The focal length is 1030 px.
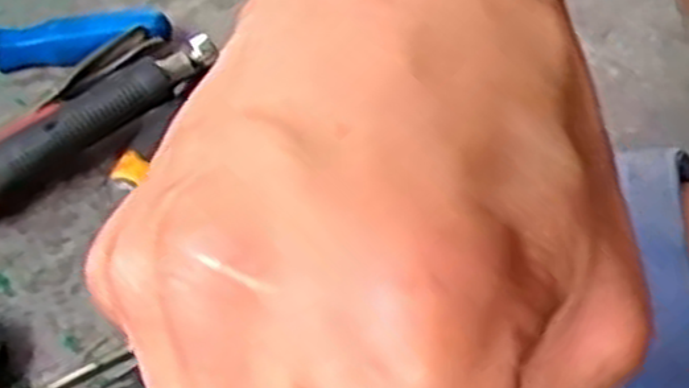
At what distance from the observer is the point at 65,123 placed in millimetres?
515

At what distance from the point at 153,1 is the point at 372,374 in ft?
1.77

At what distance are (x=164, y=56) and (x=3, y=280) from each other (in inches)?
5.78

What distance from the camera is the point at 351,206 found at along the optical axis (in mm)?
137

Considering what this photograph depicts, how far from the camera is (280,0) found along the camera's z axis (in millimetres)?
177

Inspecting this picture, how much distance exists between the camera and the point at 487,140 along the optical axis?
144mm

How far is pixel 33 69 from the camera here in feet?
1.94

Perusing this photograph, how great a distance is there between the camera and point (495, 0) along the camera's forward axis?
0.17 m

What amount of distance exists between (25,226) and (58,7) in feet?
0.61

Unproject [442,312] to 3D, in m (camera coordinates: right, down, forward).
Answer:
(0.012, 0.014, 0.125)

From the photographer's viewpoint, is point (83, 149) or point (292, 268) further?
point (83, 149)

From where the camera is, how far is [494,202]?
0.450ft

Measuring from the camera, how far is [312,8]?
17.0 centimetres

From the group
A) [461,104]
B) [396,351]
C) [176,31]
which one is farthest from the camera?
[176,31]

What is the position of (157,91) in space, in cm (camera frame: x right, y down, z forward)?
(-9.7, -5.3, 53.8)

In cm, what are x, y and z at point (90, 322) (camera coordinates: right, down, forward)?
(-11.6, 5.9, 47.2)

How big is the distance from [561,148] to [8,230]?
0.41m

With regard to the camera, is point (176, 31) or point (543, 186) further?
point (176, 31)

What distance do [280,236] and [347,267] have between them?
12mm

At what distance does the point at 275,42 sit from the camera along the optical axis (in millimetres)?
167

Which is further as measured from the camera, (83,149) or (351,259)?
(83,149)

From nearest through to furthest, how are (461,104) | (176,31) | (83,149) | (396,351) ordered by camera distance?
(396,351), (461,104), (83,149), (176,31)

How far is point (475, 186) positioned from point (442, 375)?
0.03m
